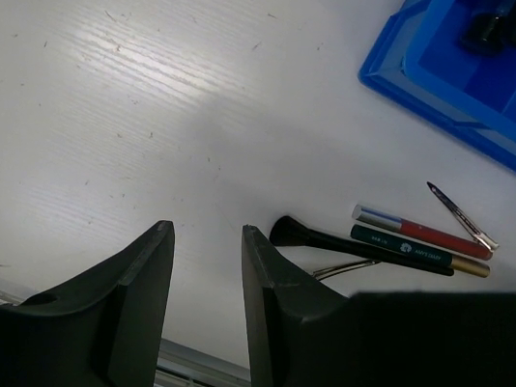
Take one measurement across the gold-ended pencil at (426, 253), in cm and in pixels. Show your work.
Physical span ≈ 13.6 cm
Endpoints: (350, 231), (489, 273)
Span in the image = √((489 − 350)² + (273 − 231)²) = 145 px
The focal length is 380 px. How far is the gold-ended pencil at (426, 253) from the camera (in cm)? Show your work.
Distance = focal length × physical span ÷ span in the image = 380 × 13.6 ÷ 145 = 35.6 cm
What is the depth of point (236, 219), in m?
0.333
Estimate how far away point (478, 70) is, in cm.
30.3
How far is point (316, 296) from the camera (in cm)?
7.6
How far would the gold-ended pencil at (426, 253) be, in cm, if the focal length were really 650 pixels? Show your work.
Distance = focal length × physical span ÷ span in the image = 650 × 13.6 ÷ 145 = 61.0 cm
